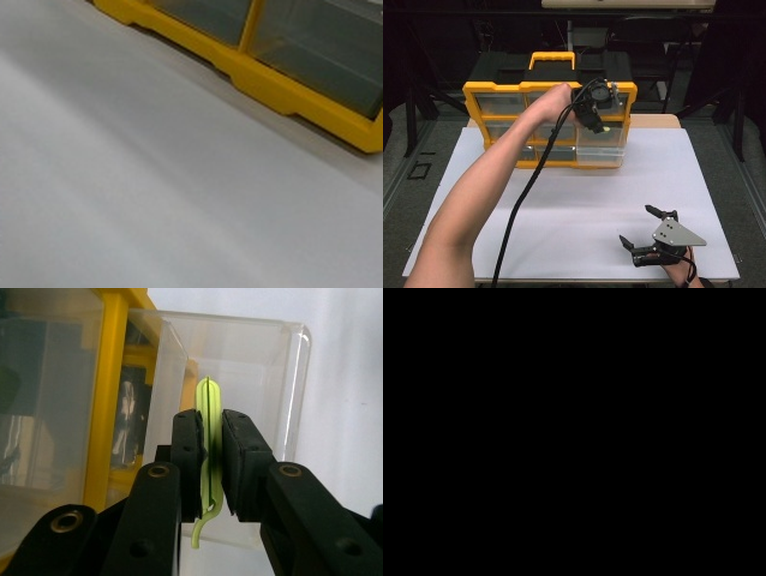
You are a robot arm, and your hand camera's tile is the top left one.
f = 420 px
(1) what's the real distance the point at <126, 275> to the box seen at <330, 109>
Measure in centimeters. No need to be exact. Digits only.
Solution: 19
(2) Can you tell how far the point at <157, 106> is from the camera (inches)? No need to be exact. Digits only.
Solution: 12
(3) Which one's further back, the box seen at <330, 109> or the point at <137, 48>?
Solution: point at <137, 48>
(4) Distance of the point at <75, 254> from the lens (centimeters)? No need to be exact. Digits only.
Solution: 19
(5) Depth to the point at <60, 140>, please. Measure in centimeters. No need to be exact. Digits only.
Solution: 26
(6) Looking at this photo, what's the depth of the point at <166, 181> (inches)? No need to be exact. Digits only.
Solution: 10
